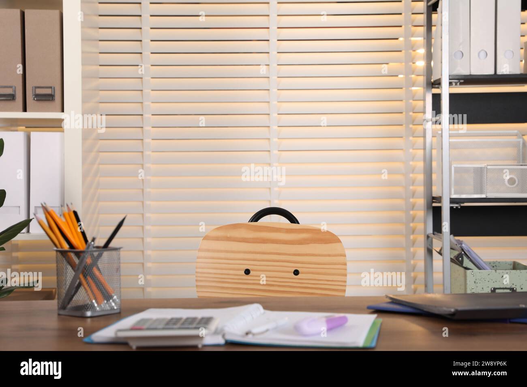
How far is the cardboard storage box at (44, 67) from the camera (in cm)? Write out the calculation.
Opposite edges: (44, 10), (43, 112)
Physical span parallel to the image plane ≈ 36.6 cm
Span in pixels = √((44 − 43)² + (112 − 10)²) = 102 px
Focal length ≈ 510 px
Depth = focal length × physical span ÷ span in pixels = 510 × 36.6 ÷ 102 = 183.0 cm
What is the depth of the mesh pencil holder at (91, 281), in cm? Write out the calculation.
Opposite edges: (94, 246), (94, 316)
Physical span parallel to the image plane ≈ 12.1 cm
Span in pixels = 316 − 246 = 70 px
Depth = focal length × physical span ÷ span in pixels = 510 × 12.1 ÷ 70 = 88.2 cm
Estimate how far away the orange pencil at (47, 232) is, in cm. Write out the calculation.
Opposite edges: (36, 214), (60, 248)
Physical span parallel to the image plane ≈ 7.4 cm
Span in pixels = √((60 − 36)² + (248 − 214)²) = 42 px
Depth = focal length × physical span ÷ span in pixels = 510 × 7.4 ÷ 42 = 89.9 cm
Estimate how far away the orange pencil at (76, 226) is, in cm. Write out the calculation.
Opposite edges: (66, 206), (86, 245)
Physical span parallel to the image plane ≈ 8.1 cm
Span in pixels = √((86 − 66)² + (245 − 206)²) = 44 px
Depth = focal length × physical span ÷ span in pixels = 510 × 8.1 ÷ 44 = 93.9 cm
